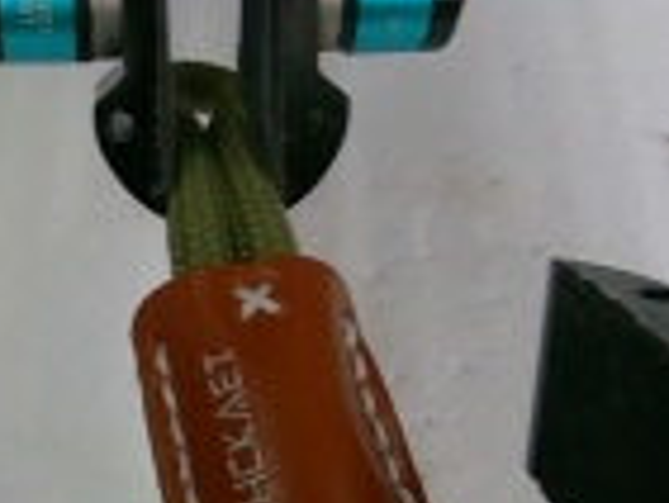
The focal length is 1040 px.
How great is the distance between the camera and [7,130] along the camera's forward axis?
25.2 centimetres

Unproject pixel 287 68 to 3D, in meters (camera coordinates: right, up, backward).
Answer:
(-0.006, 0.022, -0.124)

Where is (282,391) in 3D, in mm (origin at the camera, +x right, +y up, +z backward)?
(-5, -13, -95)

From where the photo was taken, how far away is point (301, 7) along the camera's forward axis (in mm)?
123

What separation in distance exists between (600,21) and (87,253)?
0.501ft

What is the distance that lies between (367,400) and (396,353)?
136 mm

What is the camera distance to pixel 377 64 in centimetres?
27.8

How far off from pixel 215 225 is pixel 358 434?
30 mm

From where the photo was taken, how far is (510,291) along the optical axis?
24.7cm

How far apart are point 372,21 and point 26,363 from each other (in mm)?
128

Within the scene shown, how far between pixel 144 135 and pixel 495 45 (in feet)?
0.601

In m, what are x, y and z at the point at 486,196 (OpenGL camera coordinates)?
(0.035, 0.013, -0.260)

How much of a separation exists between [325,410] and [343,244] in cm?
15.4

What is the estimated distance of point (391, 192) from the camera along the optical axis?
10.12 inches

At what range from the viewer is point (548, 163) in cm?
26.8

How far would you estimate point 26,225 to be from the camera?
0.238 metres

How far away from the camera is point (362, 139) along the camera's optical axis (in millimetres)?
264

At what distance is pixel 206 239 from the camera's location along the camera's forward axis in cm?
11.0
